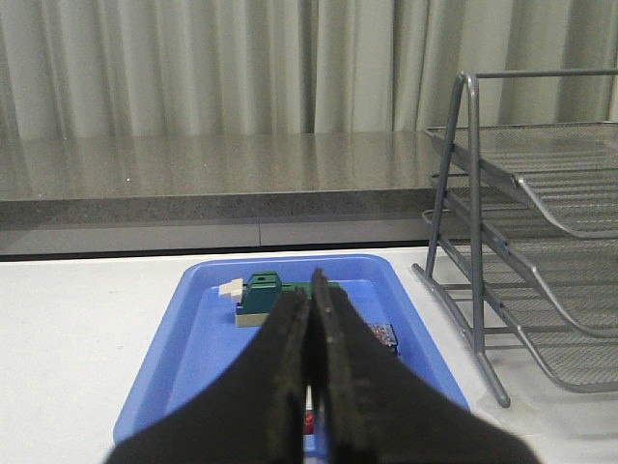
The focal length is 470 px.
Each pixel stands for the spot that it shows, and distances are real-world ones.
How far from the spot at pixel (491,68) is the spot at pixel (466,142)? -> 0.774 m.
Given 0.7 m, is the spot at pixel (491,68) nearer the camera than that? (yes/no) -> No.
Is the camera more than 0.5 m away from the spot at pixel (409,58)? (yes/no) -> Yes.
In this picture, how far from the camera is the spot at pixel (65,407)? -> 0.410 m.
